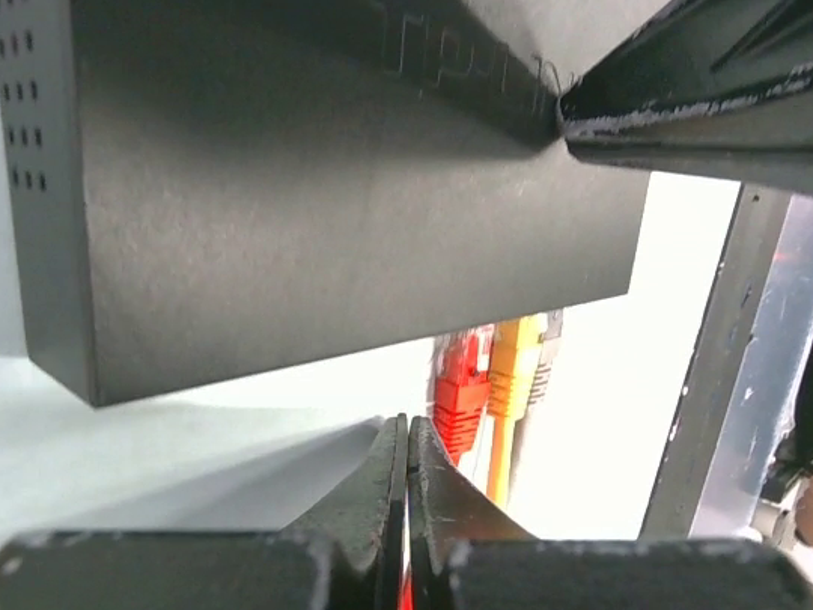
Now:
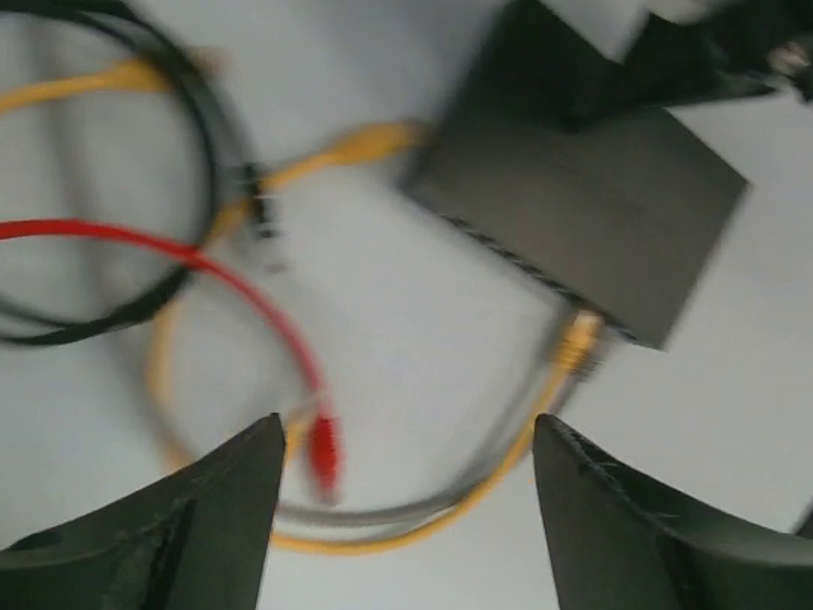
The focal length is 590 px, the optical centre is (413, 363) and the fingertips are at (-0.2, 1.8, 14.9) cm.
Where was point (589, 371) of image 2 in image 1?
[539, 386]
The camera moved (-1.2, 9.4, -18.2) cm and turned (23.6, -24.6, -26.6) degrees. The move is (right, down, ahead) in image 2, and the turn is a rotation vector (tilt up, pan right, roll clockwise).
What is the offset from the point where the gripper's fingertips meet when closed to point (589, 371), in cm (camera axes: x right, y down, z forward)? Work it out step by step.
Same point in image 1: (539, 386)
Lens distortion: small
Corrected for the turn = (539, 386) rotated by (-23.6, 24.6, 26.6) degrees = (784, 834)
Disparity in y = 834 − 371 = 463 px
Pixels from centre = 834 − 363 = 471 px
Depth = (focal length × move down − pixels from centre × move ahead) ÷ disparity = (590 × 9.4 − 471 × (-18.2)) ÷ 463 = (5546 − (-8572.2)) ÷ 463 = 14118.2 ÷ 463 = 30.5 cm
Right of the camera = (x − centre x) × depth ÷ focal length = (589 − 413) × 30.5 ÷ 590 = 9.1 cm
Down from the camera = (y − centre y) × depth ÷ focal length = (371 − 363) × 30.5 ÷ 590 = 0.4 cm
Offset = (right, down, depth) − fingertips = (9.1, 0.4, 30.5) − (-0.2, 1.8, 14.9) = (9.3, -1.4, 15.6) cm
Between the fingers? no
